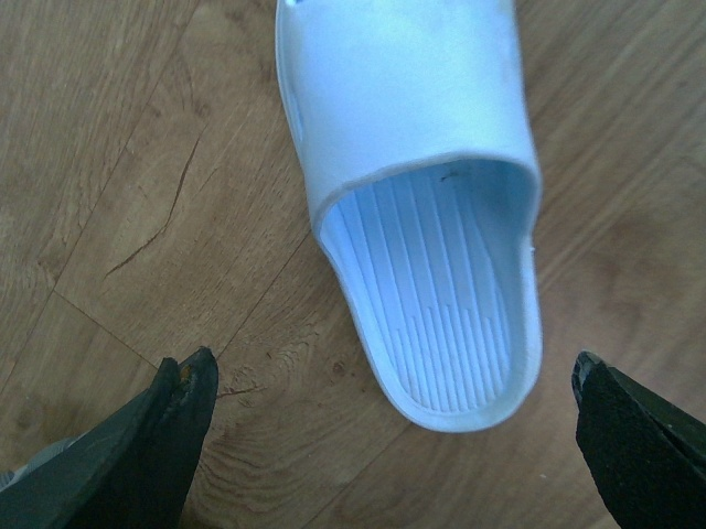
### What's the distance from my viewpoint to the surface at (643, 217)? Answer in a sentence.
The surface at (643, 217) lies at roughly 0.197 m from the camera.

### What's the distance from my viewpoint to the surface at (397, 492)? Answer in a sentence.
The surface at (397, 492) lies at roughly 0.258 m from the camera.

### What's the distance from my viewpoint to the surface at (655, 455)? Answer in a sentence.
The surface at (655, 455) lies at roughly 0.074 m from the camera.

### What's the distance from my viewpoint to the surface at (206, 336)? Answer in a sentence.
The surface at (206, 336) lies at roughly 0.257 m from the camera.

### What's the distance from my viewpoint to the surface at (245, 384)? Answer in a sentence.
The surface at (245, 384) lies at roughly 0.260 m from the camera.

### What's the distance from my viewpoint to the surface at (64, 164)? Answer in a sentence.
The surface at (64, 164) lies at roughly 0.247 m from the camera.

